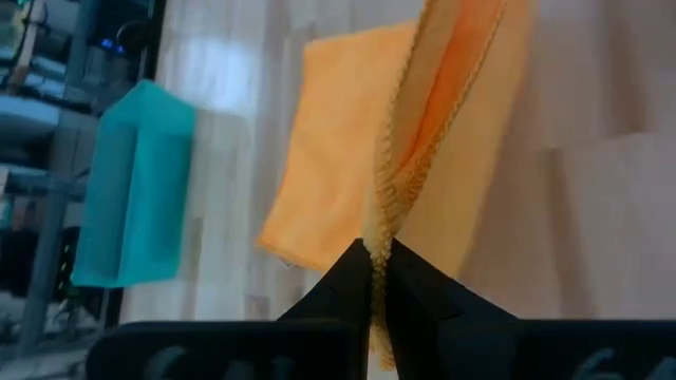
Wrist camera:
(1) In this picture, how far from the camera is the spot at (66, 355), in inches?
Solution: ~87.5 inches
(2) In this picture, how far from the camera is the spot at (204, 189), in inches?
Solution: ~16.2 inches
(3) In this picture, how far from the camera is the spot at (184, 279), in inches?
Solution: ~15.9 inches
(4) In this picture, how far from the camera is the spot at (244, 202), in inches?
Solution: ~13.9 inches
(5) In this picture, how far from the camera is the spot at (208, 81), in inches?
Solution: ~18.1 inches
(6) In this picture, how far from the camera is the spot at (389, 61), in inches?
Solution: ~10.2 inches
